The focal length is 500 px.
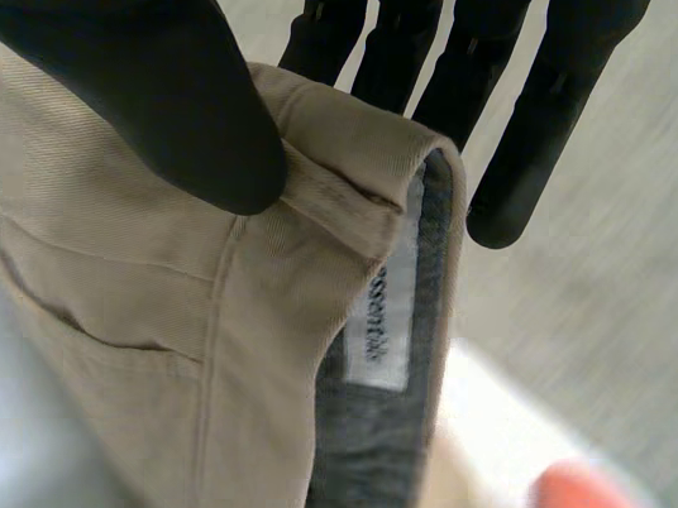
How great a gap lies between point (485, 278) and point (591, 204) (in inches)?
6.55

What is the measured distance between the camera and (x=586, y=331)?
661mm

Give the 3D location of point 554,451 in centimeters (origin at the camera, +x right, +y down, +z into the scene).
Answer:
(22.9, 21.0, 53.4)

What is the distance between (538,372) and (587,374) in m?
0.062

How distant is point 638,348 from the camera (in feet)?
2.116

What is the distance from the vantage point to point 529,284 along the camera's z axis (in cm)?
67.2

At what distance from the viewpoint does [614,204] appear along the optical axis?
623 mm

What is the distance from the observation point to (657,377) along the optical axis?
0.644 metres

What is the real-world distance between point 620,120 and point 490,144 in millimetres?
157

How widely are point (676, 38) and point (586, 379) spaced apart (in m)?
0.441

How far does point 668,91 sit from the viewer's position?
58.2cm

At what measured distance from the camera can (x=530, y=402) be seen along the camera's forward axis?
24.15 inches

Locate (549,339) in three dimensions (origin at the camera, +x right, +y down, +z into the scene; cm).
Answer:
(28.5, 11.5, 67.7)

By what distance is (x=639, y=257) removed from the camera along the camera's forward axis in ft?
2.050

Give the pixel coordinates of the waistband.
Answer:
(359,225)
